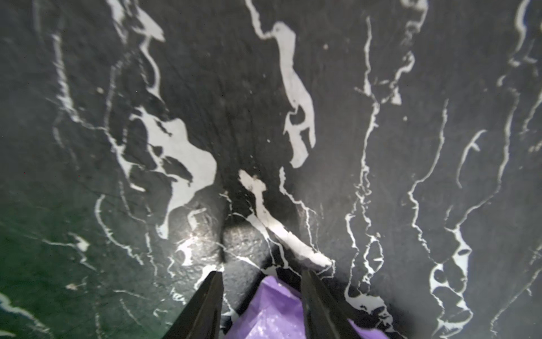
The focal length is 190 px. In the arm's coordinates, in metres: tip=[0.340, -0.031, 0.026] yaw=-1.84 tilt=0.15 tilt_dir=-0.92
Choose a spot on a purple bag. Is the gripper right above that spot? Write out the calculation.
Purple bag: at (271, 319)
Where the gripper would land: (262, 260)
Offset right in the picture ≈ 0.004 m
Offset up in the picture ≈ -0.021 m
Picture right, in the arm's axes = (cos(yaw), sin(yaw)) = (cos(-1.84), sin(-1.84)) = (-0.266, -0.964)
Picture up, in the arm's axes = (-sin(yaw), cos(yaw)) = (0.964, -0.266)
Move = offset right × picture right + offset up × picture up = 0.004 × (-0.266, -0.964) + (-0.021) × (0.964, -0.266) = (-0.021, 0.002) m
Target = tip + move = (0.340, -0.031) + (-0.021, 0.002) = (0.319, -0.029) m
Distance to move = √((-0.021)² + 0.002²) = 0.021 m
Lined up (within 0.02 m)? 0.021 ≥ 0.02, so no
